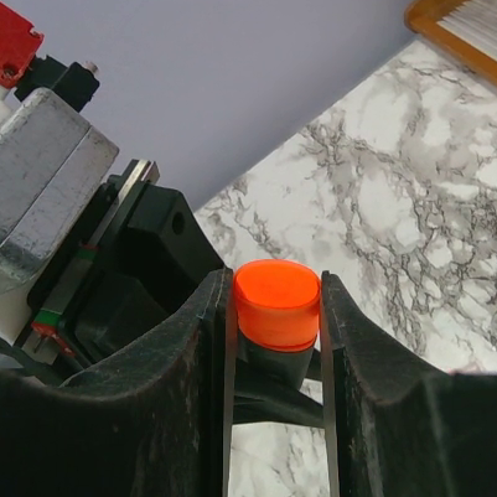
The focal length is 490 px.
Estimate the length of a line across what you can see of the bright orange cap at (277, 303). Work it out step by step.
Real span: about 2.9 cm
Endpoints: (277, 260), (277, 350)
Span in the image = 350 - 260 = 90 px
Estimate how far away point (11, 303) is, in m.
0.138
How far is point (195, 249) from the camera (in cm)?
17.9
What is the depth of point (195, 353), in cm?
8.6
